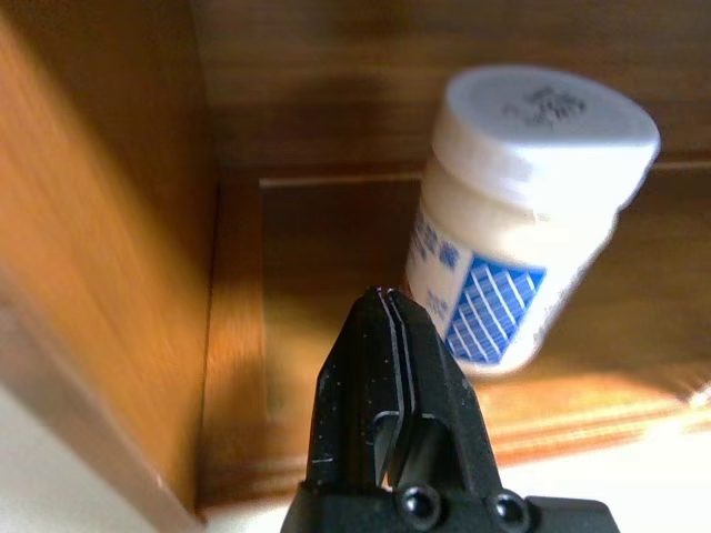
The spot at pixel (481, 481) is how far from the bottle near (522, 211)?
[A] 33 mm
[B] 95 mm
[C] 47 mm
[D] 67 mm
D
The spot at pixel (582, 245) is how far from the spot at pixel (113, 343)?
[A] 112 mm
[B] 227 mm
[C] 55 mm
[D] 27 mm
A
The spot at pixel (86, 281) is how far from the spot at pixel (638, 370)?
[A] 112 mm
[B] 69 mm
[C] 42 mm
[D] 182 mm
D
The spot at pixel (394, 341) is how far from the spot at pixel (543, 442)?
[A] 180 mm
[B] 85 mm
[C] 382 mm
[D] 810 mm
B
